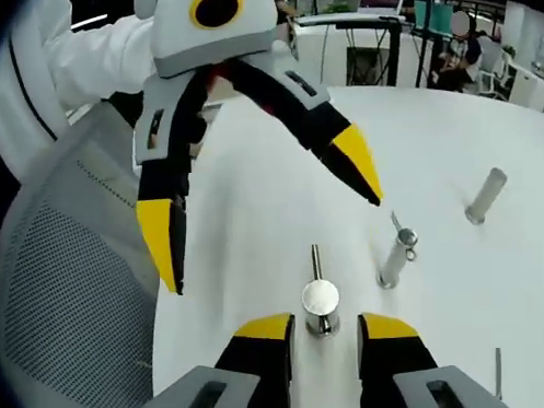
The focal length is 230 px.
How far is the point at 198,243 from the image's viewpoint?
0.742 feet

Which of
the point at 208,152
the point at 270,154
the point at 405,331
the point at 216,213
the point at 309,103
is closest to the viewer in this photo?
the point at 405,331

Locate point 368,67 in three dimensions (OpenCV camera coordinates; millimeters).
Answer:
(773, -1205, 1627)

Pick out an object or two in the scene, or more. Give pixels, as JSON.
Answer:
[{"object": "loose cotter pin", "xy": [497, 371]}]

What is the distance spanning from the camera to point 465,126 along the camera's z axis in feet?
0.979

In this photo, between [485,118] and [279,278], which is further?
[485,118]

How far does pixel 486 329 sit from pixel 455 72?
236.8 centimetres

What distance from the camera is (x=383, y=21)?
370mm

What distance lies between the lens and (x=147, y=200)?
0.348ft

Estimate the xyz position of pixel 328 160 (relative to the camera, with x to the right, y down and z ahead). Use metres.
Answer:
(0.033, -0.026, 0.130)

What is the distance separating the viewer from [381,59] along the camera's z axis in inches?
60.05

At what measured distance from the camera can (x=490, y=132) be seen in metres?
0.278

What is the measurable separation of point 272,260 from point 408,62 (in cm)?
201.5

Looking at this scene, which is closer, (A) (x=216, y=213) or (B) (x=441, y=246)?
(B) (x=441, y=246)

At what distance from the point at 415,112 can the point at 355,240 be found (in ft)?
1.033

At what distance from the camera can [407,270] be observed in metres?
0.163

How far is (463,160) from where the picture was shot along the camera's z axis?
9.43 inches

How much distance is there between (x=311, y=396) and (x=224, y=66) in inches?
9.18
